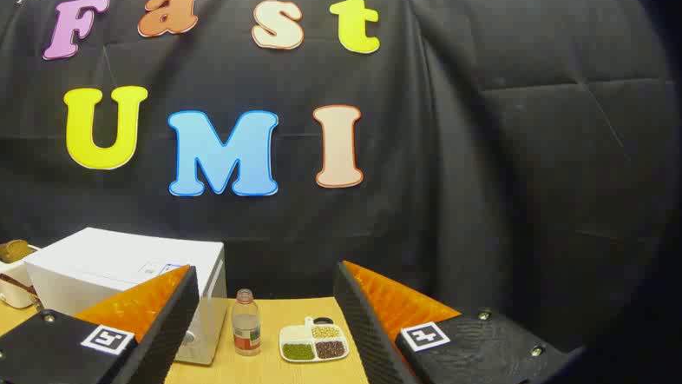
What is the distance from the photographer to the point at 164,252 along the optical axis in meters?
0.496

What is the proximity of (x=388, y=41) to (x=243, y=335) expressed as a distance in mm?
1148

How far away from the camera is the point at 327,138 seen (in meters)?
0.889

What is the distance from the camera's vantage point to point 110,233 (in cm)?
50.8

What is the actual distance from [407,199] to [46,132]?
4.393 ft

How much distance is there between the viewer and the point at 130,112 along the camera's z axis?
655 mm

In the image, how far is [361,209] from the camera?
0.953 metres

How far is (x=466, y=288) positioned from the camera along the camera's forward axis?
0.754 meters

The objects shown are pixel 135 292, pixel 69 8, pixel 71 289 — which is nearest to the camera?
pixel 135 292

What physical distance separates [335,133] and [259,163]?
272mm

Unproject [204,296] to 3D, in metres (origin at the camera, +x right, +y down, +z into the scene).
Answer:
(-0.224, 0.221, 0.418)

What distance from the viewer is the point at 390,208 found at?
0.987 m

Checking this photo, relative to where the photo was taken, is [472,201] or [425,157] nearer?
[472,201]

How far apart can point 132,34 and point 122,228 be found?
0.790m

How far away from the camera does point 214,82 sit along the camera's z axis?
0.745 m

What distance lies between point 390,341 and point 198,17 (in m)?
1.062

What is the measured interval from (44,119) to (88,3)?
57.7cm

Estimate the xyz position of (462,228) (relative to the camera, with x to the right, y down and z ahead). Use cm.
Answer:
(38.1, 13.8, 80.0)

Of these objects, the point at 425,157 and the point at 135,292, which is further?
the point at 425,157

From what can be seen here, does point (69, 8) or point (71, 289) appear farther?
point (69, 8)

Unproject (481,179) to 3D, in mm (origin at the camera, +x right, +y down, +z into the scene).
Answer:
(425, -24, 756)

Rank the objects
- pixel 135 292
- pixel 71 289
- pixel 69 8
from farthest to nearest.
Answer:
pixel 69 8
pixel 71 289
pixel 135 292

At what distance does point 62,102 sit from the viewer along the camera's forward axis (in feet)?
1.757
